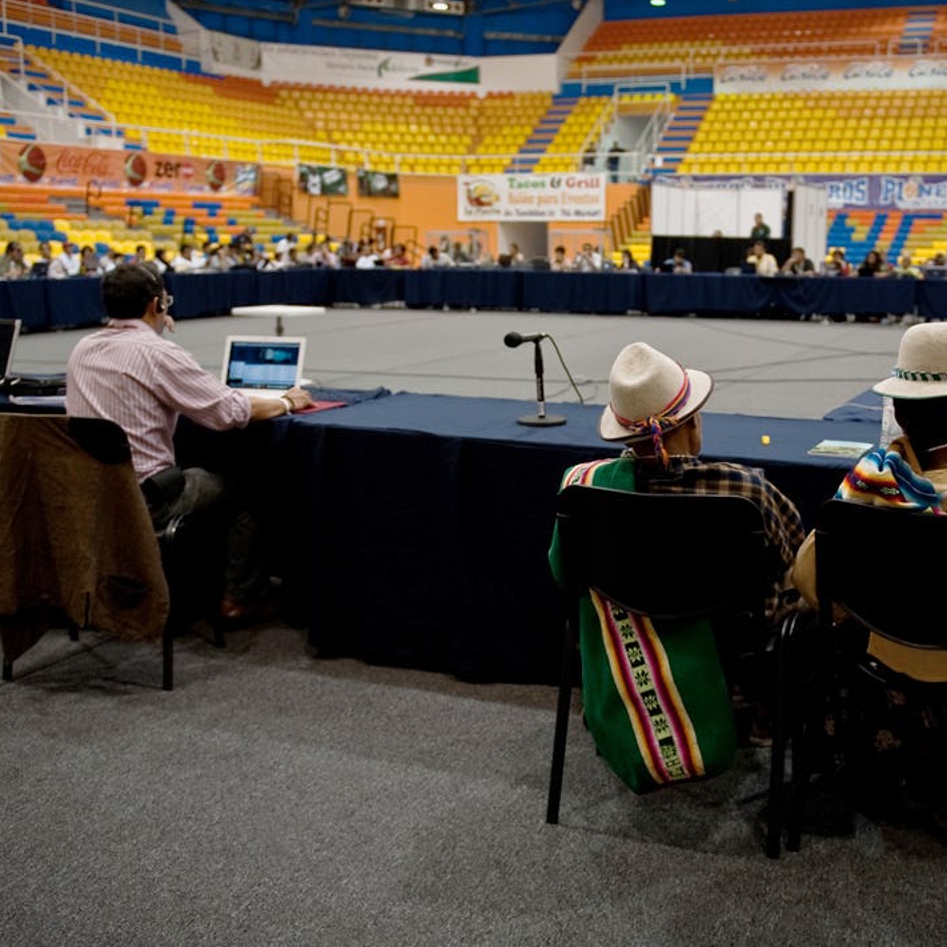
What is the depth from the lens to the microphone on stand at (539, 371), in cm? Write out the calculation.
Edge pixels: (533, 333), (550, 427)
Real span parallel to the image plane ≈ 31.4 cm
Apparent span = √((550 - 533)² + (427 - 333)²) = 96 px
Focal length ≈ 1100 px
Distance = focal length · real span / apparent span = 1100 · 31.4 / 96 = 359.8 cm
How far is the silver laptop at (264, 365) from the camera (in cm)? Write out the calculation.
Edge pixels: (222, 364), (304, 364)
Real span parallel to the image plane ≈ 32.2 cm
Apparent span = 304 - 222 = 82 px
Distance = focal length · real span / apparent span = 1100 · 32.2 / 82 = 432.0 cm
